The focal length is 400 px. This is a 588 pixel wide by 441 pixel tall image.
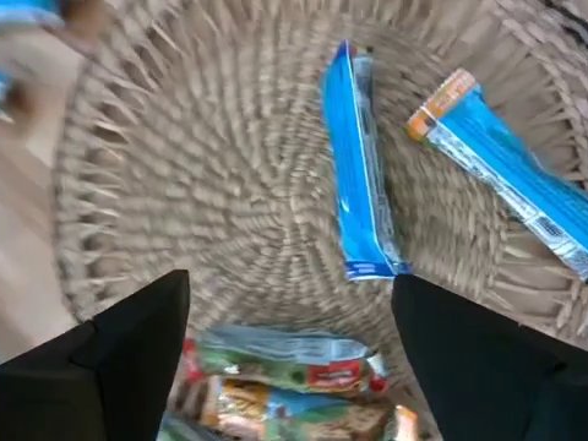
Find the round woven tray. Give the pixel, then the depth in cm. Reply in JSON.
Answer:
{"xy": [224, 195], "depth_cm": 26.2}

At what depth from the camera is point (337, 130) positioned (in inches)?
9.35

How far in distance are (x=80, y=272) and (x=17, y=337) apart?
0.089 m

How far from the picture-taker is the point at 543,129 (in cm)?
21.9

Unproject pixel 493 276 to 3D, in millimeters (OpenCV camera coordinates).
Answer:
(111, 31, 230)

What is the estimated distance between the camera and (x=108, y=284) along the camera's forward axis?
0.286m

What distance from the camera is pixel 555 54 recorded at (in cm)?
22.1

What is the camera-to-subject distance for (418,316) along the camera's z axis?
9.5 cm

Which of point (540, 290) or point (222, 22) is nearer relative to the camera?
point (540, 290)

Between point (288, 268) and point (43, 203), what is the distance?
208mm

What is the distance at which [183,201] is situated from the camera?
269 millimetres

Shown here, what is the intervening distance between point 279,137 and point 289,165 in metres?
0.019

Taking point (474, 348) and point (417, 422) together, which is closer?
point (474, 348)

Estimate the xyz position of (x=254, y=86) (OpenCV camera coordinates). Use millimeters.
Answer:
(-26, -87, 257)

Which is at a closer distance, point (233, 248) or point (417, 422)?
point (417, 422)

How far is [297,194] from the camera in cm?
25.2

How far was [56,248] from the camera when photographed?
0.301 m

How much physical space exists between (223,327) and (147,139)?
0.465ft
